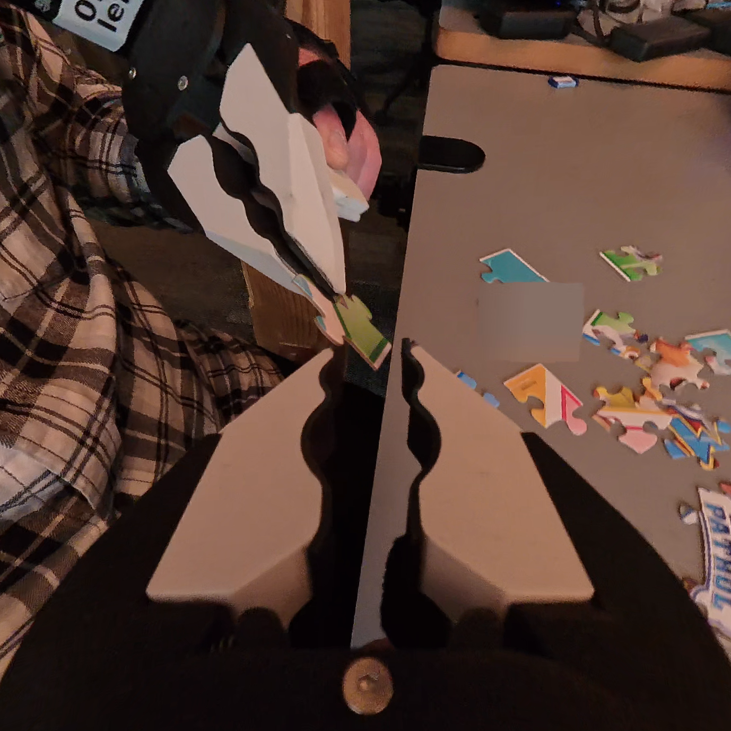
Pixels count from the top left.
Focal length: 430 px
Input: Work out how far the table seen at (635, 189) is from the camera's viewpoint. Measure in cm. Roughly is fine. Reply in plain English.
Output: Close to 43 centimeters.
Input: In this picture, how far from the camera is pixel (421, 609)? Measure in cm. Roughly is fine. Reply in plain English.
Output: The camera is 19 centimeters from pixel (421, 609).
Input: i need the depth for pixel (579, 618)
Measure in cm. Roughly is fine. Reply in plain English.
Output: The depth is 6 centimeters.
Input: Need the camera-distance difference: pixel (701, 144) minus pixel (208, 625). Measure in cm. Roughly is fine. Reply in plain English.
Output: By about 43 centimeters.
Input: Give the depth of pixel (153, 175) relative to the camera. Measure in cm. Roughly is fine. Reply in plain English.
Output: Pixel (153, 175) sits about 20 centimeters away.
